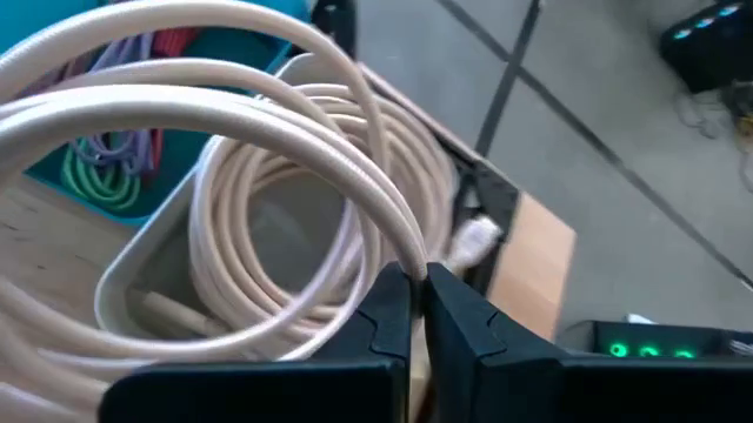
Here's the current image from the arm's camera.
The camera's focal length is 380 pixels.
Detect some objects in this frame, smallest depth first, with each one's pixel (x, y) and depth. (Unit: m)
purple cable: [134, 154]; 0.235 m
red cable: [158, 139]; 0.250 m
red cable: [168, 42]; 0.261 m
teal bin: [181, 149]; 0.263 m
black electronic device: [710, 49]; 2.573 m

